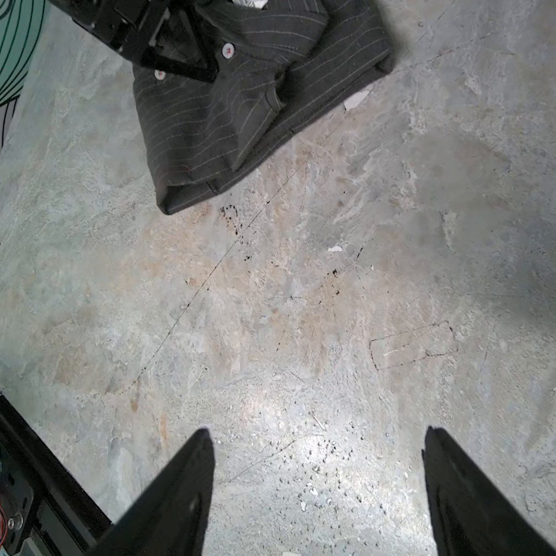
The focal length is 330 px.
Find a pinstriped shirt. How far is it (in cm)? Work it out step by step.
Location: (311, 46)
Endpoints: (196, 2), (292, 135)
Span in pixels = √((292 − 196)² + (135 − 2)²) = 164 px
True span ≈ 13.2 cm
Depth = focal length × true span ÷ span in pixels = 330 × 13.2 ÷ 164 = 26.6 cm
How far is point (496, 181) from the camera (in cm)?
20.8
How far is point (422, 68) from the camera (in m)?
0.239
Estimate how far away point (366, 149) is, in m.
0.247
